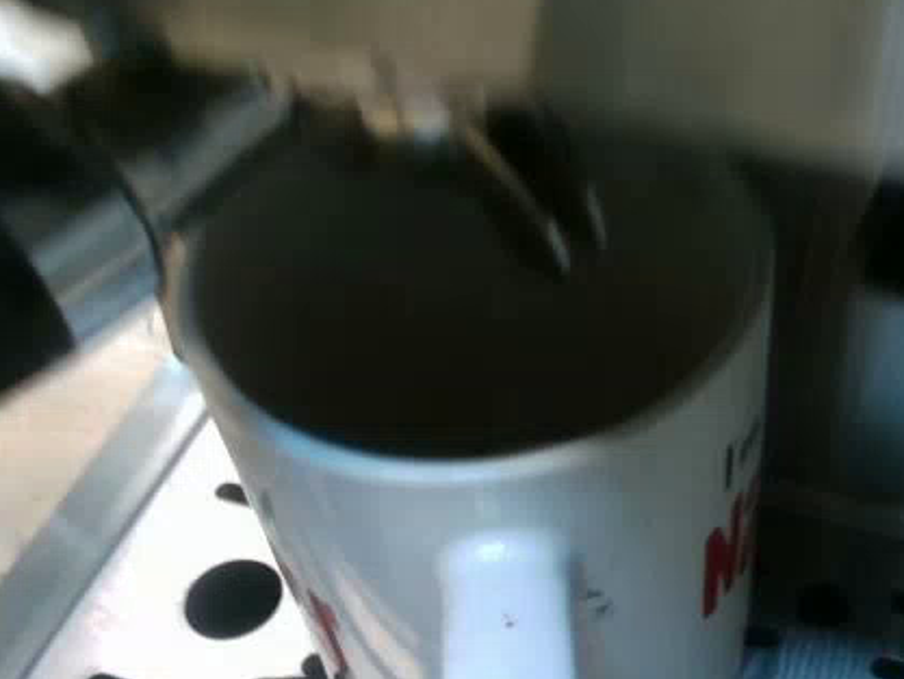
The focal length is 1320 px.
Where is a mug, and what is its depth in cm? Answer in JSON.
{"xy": [445, 541], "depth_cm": 16.8}
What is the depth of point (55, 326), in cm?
12.3
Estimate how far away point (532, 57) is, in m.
0.076
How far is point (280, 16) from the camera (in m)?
0.081
